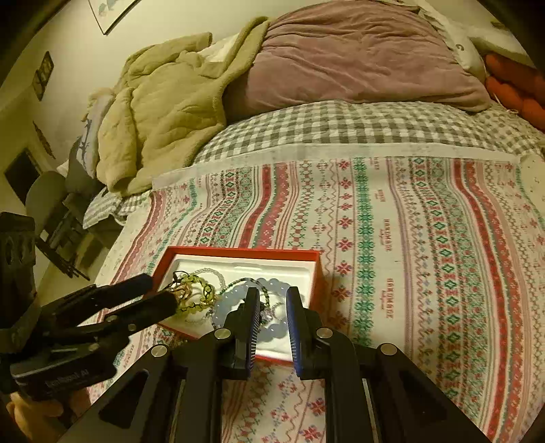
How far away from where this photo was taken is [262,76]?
44.1 centimetres

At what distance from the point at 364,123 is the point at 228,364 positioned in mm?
384

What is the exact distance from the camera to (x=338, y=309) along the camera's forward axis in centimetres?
18.4

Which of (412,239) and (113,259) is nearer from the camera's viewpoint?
(412,239)

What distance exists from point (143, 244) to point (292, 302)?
0.40m

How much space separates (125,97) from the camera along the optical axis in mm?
531

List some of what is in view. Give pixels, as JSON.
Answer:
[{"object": "green bracelet", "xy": [204, 290]}, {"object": "blue bracelet", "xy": [273, 329]}]

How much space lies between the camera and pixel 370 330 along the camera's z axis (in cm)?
16.0

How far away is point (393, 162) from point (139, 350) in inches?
17.18

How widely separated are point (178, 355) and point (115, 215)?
0.76 m

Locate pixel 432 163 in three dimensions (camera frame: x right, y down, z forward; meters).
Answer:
(0.227, -0.109, 0.223)

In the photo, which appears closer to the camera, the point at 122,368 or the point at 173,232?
the point at 122,368

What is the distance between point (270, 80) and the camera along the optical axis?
440mm

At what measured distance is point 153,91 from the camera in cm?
54.6

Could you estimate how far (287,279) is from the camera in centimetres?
18.0

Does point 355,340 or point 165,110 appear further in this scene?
point 165,110

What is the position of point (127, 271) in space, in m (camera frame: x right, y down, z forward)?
(-0.296, 0.064, 0.347)

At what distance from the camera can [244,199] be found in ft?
1.13
